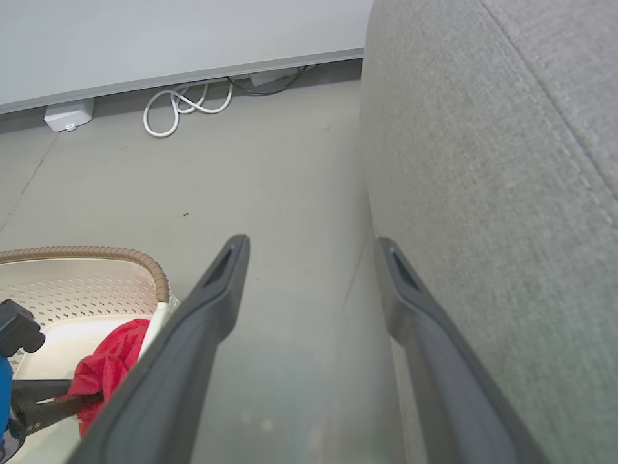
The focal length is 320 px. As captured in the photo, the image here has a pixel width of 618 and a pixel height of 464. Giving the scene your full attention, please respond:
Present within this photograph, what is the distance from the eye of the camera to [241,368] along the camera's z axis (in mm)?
387

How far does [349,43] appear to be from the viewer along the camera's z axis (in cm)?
59.3

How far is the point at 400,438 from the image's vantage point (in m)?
0.33

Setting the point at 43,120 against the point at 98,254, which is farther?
the point at 43,120

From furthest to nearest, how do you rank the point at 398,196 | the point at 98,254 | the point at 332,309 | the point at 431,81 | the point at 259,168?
the point at 259,168 > the point at 332,309 > the point at 98,254 > the point at 398,196 > the point at 431,81

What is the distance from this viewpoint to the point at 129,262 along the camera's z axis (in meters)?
0.31

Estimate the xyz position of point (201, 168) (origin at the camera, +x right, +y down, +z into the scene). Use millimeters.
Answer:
(-198, -116, 579)

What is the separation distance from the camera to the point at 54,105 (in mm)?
680

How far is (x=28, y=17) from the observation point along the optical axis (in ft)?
1.66

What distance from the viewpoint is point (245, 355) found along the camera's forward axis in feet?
1.29

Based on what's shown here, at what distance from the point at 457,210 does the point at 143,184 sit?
573 mm

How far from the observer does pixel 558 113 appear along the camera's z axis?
0.341 ft

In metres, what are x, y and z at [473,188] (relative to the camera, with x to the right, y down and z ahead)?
(0.068, -0.018, 0.127)

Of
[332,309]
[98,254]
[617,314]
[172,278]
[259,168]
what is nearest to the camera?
[617,314]

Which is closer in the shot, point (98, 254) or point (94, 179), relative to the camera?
point (98, 254)

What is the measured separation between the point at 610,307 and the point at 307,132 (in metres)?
0.57

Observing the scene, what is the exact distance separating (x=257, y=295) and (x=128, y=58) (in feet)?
1.70

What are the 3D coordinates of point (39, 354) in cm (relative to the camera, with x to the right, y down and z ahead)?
(-35.2, 16.0, 40.2)

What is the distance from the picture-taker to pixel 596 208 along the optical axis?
88 millimetres

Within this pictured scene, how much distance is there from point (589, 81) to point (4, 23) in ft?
2.64

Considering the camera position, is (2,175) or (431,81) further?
(2,175)

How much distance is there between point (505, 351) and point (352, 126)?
55.1cm

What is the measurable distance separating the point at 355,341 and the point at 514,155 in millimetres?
322
